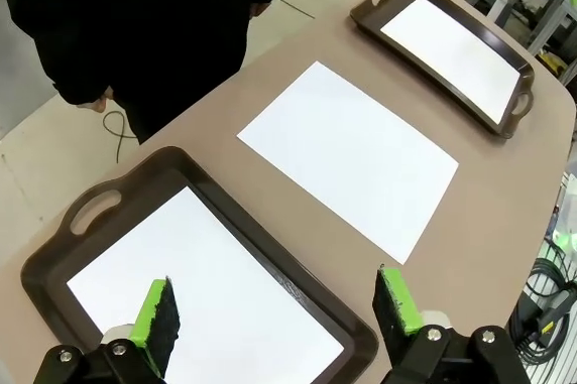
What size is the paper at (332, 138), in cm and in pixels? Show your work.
Real size ≈ 29.9 cm
Endpoints: (279, 97), (431, 214)
Size in the image = √((431 - 279)² + (214 - 97)²) = 192 px
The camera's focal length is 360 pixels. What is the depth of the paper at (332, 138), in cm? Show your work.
Depth = focal length × real size / size in the image = 360 × 29.9 / 192 = 56.1 cm
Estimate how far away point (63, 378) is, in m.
0.07
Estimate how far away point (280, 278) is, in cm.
44.6
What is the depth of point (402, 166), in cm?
53.4
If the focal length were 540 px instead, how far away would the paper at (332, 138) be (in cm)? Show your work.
Depth = focal length × real size / size in the image = 540 × 29.9 / 192 = 84.1 cm
